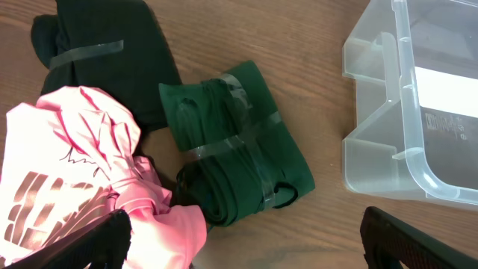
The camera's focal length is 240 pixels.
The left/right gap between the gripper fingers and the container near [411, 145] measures 13.3 cm to the right.
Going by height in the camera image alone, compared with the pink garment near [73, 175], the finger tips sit lower.
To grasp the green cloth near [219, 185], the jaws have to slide left.
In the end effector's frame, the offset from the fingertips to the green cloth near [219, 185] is 1.9 cm to the left, 7.4 cm down and 11.7 cm forward.
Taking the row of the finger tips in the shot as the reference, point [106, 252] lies below it.
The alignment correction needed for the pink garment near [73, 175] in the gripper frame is 15.6 cm to the left and 6.1 cm down.
